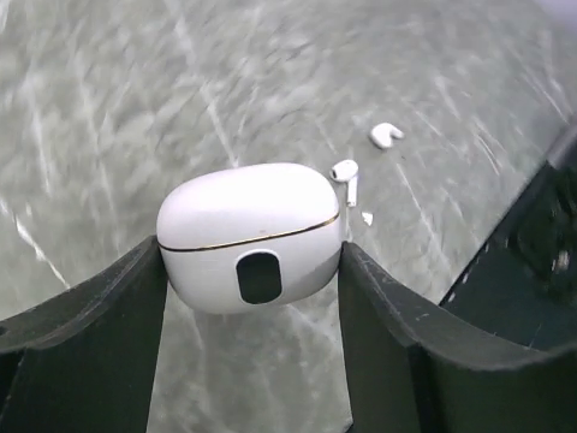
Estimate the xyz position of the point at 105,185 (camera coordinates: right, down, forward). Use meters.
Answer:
(-0.101, -0.017, 0.254)

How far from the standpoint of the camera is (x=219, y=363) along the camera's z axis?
24.2 cm

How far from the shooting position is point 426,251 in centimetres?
32.7

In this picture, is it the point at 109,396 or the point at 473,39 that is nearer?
the point at 109,396

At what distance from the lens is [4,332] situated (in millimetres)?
75

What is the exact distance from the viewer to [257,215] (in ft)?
0.423

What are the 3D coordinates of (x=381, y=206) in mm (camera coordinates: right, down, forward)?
(64, -7, 328)

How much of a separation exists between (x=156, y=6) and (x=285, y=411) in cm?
27.3

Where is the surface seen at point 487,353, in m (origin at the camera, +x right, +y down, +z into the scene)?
(0.029, 0.020, 0.070)

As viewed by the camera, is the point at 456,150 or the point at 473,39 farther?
the point at 473,39

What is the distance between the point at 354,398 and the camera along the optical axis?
4.80 inches

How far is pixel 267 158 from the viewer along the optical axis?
30.5cm

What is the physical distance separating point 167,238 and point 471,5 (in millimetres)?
486

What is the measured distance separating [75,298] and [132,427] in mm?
36

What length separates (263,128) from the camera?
0.314 metres

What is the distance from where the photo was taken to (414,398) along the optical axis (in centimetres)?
7.2

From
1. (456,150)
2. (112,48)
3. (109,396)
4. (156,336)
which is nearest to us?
(109,396)

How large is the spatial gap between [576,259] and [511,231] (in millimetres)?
58

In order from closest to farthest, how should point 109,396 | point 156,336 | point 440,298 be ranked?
point 109,396
point 156,336
point 440,298

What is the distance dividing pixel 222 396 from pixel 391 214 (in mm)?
165

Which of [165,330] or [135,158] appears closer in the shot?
[165,330]

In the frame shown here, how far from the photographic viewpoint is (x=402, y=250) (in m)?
0.319

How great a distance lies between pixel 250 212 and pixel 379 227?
20.2cm
